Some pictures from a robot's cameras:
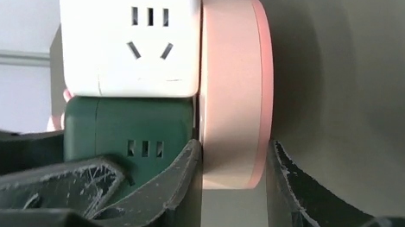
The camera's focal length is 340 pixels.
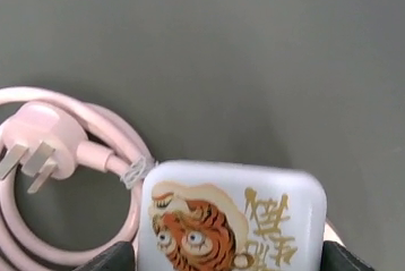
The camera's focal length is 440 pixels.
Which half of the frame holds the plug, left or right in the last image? Left
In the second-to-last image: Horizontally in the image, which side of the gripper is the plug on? Left
